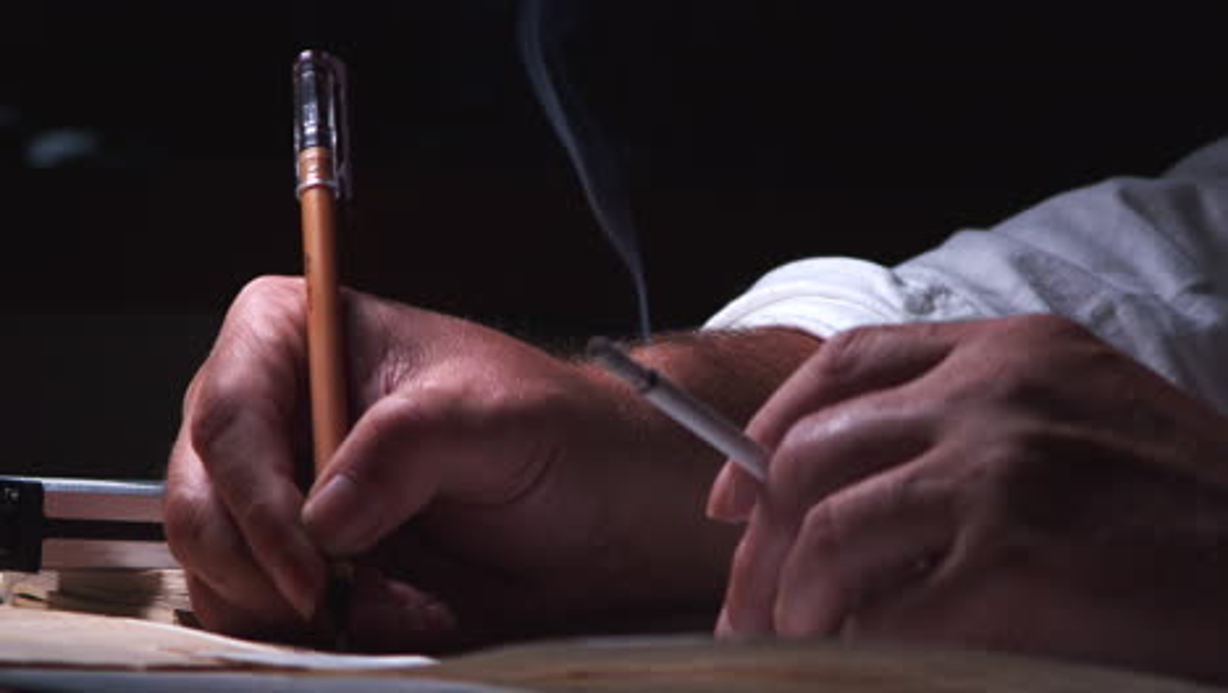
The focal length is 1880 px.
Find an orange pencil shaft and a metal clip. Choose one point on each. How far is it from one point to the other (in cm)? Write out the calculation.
Orange pencil shaft: pixel (324, 316), depth ≈ 44.2 cm
Metal clip: pixel (321, 124), depth ≈ 47.2 cm
Gap across the image ≈ 4.9 cm
Depth gap = 47.2 − 44.2 = 3.0 cm
Distance = √(gap across the image² + depth gap²) = √(4.9² + 3.0²) = 5.7 cm
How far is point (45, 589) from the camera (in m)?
0.448
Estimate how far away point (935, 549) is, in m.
0.337
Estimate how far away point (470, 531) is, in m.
0.456
